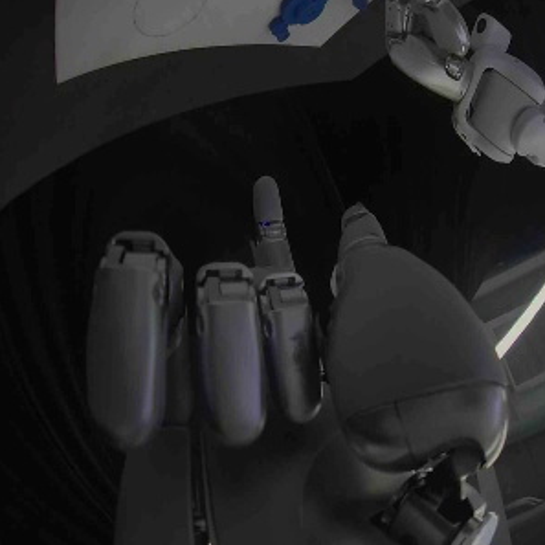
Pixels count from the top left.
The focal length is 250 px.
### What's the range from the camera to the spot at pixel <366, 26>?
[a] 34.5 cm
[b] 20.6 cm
a

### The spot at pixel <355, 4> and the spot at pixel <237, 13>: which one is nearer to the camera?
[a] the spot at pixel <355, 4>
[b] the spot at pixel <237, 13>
b

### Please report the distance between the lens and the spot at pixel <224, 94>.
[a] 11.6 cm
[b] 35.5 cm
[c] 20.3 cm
b

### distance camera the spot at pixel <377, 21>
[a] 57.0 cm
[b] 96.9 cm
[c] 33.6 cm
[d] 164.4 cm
c

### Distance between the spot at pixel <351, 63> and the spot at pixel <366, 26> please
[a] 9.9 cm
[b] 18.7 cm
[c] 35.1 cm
b

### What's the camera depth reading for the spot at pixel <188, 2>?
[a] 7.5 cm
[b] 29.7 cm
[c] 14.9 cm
c

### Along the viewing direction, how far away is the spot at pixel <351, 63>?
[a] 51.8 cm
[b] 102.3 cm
a

